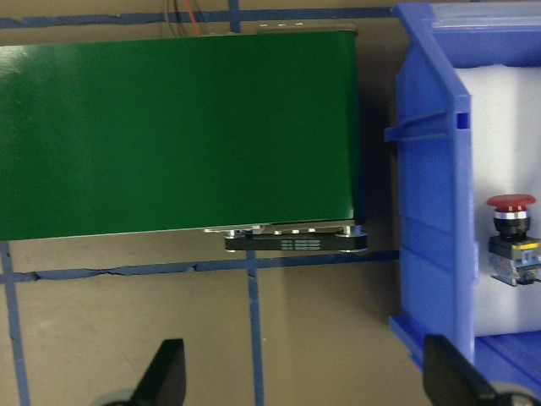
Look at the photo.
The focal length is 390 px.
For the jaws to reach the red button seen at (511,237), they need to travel 203mm to the right, 10mm up and 192mm forward.
